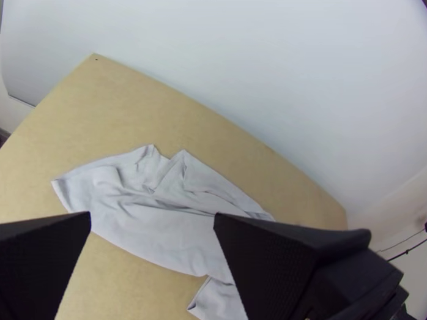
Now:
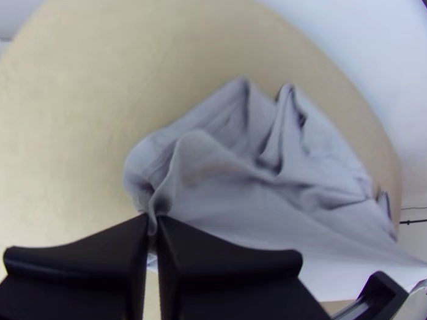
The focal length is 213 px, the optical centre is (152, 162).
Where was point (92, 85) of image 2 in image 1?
[69, 144]
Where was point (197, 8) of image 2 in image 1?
[134, 107]
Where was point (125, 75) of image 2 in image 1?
[85, 141]
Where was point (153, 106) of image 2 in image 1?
[95, 157]
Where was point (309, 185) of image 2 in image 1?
[185, 207]
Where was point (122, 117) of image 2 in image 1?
[79, 160]
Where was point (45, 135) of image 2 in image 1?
[44, 161]
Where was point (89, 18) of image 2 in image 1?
[73, 108]
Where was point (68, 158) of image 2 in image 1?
[52, 172]
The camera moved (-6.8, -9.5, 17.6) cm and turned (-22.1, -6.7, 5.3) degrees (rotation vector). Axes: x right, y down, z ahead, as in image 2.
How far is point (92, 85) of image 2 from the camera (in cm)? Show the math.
Match in image 1: (69, 144)
Lens distortion: too large to triangulate
Depth: about 16.7 cm
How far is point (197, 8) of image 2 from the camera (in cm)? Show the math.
Match in image 1: (134, 107)
Lens distortion: too large to triangulate
Depth: about 21.3 cm
